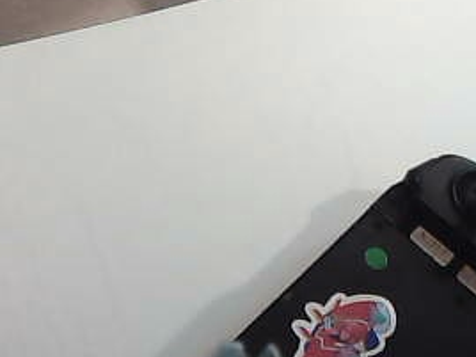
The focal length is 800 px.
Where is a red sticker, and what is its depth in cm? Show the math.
Location: (345, 331)
Opposite edges: (297, 338), (384, 346)
Size in pixels = sqrt((384 - 297)^2 + (346 - 338)^2) = 87 px
True size: about 3.5 cm
Depth = focal length * true size / size in pixels = 800 * 3.5 / 87 = 32.2 cm
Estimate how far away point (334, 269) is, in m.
0.335
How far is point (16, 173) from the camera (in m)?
0.337
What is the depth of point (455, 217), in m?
0.362
